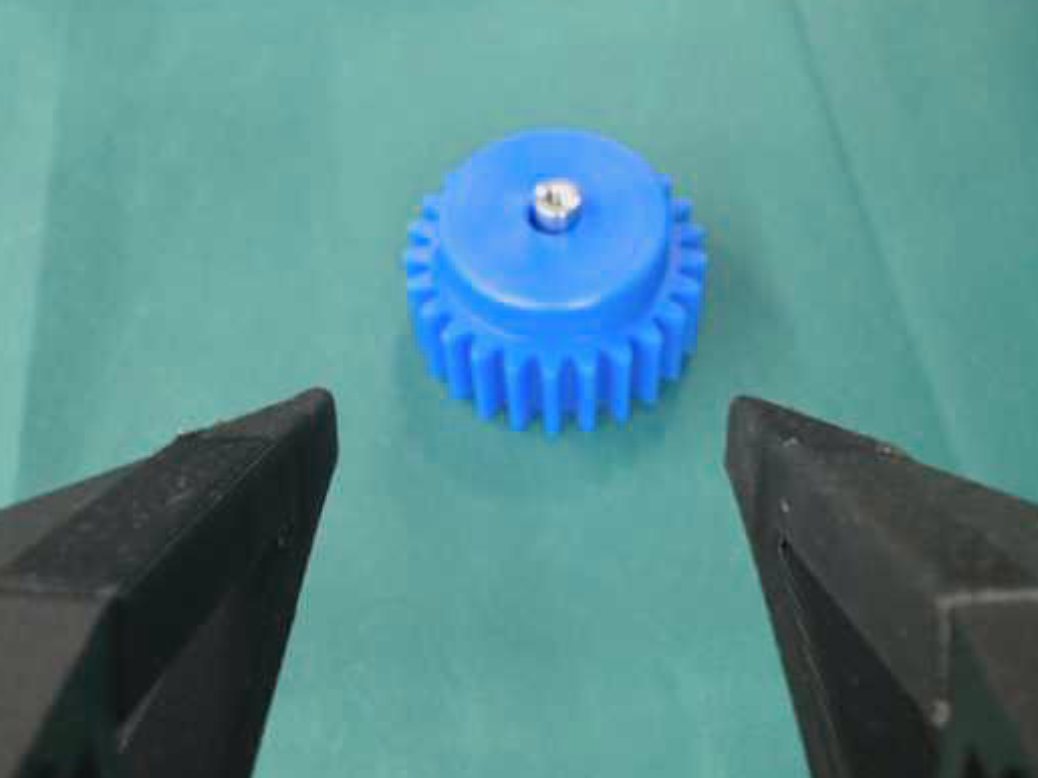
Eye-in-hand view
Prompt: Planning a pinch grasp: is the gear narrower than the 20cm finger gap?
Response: Yes.

